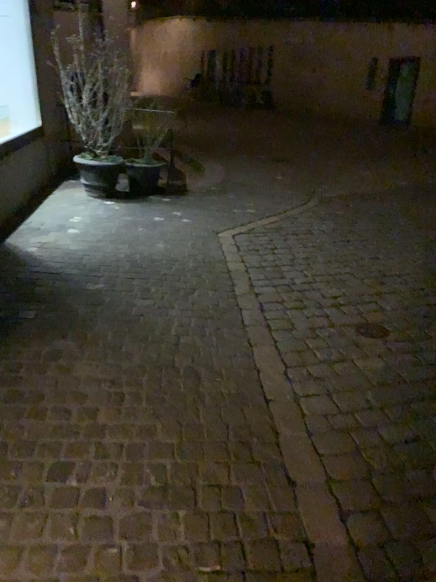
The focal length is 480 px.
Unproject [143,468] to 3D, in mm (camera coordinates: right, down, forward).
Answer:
(-271, 671, 1764)

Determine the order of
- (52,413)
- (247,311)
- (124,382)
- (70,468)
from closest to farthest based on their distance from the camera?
(70,468)
(52,413)
(124,382)
(247,311)

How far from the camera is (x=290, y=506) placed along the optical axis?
1662mm

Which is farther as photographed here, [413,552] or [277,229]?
[277,229]

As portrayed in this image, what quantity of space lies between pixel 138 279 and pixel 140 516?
197 centimetres

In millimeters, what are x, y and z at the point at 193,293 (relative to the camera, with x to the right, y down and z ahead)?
(-161, 58, 3229)

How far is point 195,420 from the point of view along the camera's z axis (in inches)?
80.2

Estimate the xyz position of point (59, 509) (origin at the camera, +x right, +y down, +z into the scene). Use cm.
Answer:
(-51, 73, 157)

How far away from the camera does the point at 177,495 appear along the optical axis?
1.66m

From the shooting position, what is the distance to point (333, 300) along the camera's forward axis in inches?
129

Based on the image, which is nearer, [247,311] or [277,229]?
[247,311]

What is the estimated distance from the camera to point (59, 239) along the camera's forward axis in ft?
13.2

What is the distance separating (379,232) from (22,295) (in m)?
3.41

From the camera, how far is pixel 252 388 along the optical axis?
2287 millimetres

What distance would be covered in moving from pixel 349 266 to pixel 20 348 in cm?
258

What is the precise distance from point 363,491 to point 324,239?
122 inches

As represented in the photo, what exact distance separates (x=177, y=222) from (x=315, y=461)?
3.31m

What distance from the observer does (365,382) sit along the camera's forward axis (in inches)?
93.7

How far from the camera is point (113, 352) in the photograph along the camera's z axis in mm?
2461

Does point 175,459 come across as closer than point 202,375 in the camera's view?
Yes

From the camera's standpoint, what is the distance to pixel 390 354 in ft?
8.63

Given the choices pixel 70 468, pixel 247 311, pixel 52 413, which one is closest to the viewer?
pixel 70 468

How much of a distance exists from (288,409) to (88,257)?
2141 millimetres
